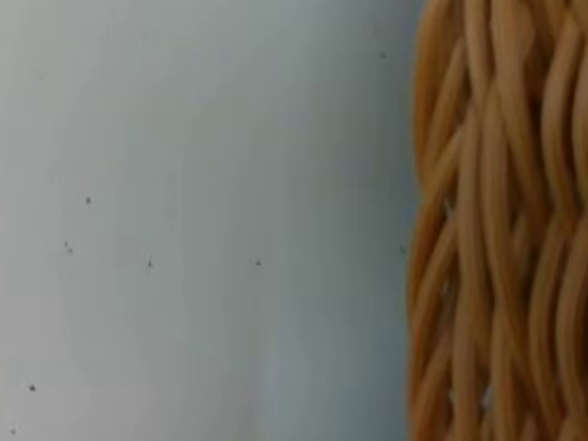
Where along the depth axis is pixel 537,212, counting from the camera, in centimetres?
14.0 centimetres

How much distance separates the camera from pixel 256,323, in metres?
0.244 metres

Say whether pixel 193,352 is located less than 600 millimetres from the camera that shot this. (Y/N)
Y

